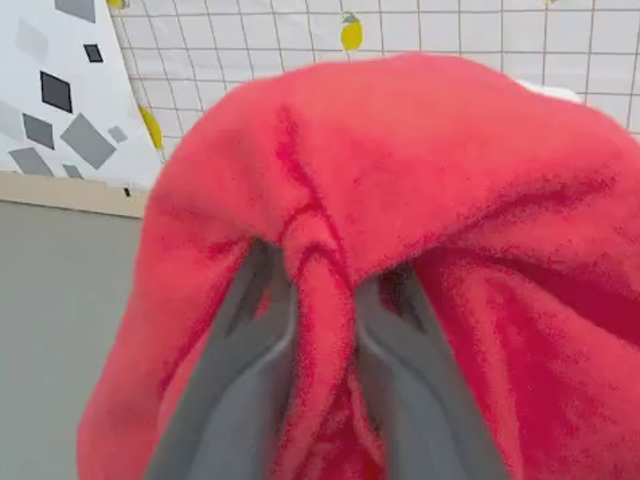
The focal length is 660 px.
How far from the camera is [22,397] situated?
3.080 ft

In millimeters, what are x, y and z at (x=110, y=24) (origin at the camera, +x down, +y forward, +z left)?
(-330, 985, 322)

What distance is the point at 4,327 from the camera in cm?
106.2

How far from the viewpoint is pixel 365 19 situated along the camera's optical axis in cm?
84.9

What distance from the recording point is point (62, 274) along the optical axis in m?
1.15

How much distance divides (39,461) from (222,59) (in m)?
0.60

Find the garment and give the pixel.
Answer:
(515,307)

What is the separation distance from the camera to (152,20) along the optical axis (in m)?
0.96

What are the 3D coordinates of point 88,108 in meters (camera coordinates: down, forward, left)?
(-0.226, 1.108, 0.398)

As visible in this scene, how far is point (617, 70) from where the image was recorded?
2.566ft

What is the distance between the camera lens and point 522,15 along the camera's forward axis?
781 millimetres

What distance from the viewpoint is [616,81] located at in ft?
2.60
